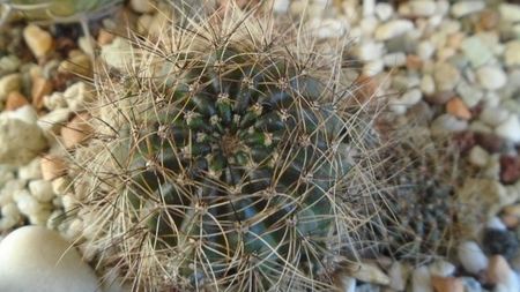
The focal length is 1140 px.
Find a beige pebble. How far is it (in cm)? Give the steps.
Pixel: (76, 130)
Opposite edges: (65, 146), (87, 115)
Size in the image = √((87 - 65)² + (146 - 115)²) = 38 px
Actual size ≈ 1.1 cm
Depth = focal length · actual size / size in the image = 1140 · 1.1 / 38 = 33.0 cm
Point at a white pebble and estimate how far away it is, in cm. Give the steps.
Pixel: (447, 125)
Opposite edges: (431, 126), (467, 124)
Size in the image = √((467 - 431)² + (126 - 124)²) = 36 px
Actual size ≈ 1.2 cm
Depth = focal length · actual size / size in the image = 1140 · 1.2 / 36 = 38.0 cm
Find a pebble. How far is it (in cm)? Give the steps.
Pixel: (370, 274)
Opposite edges: (354, 270), (388, 279)
Size in the image = √((388 - 354)² + (279 - 270)²) = 35 px
Actual size ≈ 1.0 cm
Depth = focal length · actual size / size in the image = 1140 · 1.0 / 35 = 32.6 cm
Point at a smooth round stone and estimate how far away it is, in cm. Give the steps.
Pixel: (472, 256)
Opposite edges: (461, 244), (481, 270)
Size in the image = √((481 - 461)² + (270 - 244)²) = 33 px
Actual size ≈ 1.0 cm
Depth = focal length · actual size / size in the image = 1140 · 1.0 / 33 = 34.5 cm
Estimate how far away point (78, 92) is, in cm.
35.1
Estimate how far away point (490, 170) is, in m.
0.362
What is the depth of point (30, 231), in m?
0.315
